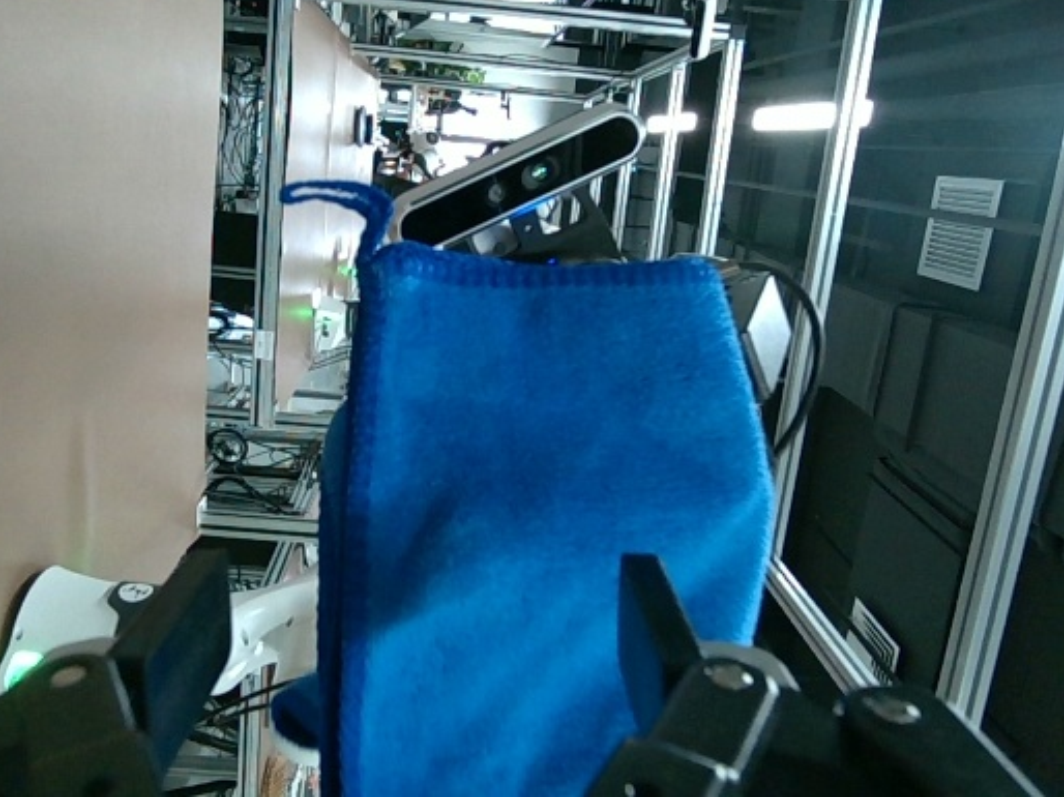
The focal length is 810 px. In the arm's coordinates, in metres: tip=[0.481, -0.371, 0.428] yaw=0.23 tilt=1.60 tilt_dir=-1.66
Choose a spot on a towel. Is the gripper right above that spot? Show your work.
Towel: at (547, 423)
Spot straight below the gripper: (423, 612)
Error right in the image ≈ 0.030 m
Error up in the image ≈ -0.029 m (measured parallel to the ground, though from here the point appears above the landing spot)
Image right, in the arm's axes = (cos(yaw), sin(yaw)) = (cos(0.23), sin(0.23)) = (0.974, 0.228)
Image up, in the arm's axes = (-sin(yaw), cos(yaw)) = (-0.228, 0.974)
Move = error right * image right + error up * image up = 0.030 * (0.974, 0.228) + (-0.029) * (-0.228, 0.974) = (0.036, -0.021) m
New position = tip + move = (0.481, -0.371) + (0.036, -0.021) = (0.517, -0.392) m
Distance to move = sqrt(0.036^2 + (-0.021)^2) = 0.042 m
Lined up (within 0.02 m)? 0.042 >= 0.02, so no
